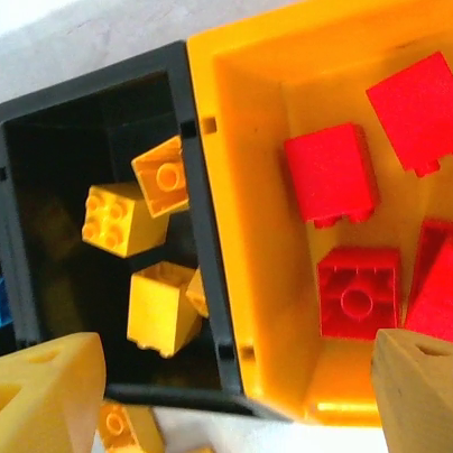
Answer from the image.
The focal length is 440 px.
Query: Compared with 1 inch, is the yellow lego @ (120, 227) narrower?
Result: no
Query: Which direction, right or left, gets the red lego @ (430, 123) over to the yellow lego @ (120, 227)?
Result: left
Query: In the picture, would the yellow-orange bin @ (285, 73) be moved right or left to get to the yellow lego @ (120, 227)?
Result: left
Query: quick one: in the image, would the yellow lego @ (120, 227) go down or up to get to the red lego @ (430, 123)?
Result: up
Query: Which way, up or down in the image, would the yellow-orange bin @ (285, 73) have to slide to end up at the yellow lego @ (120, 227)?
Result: down
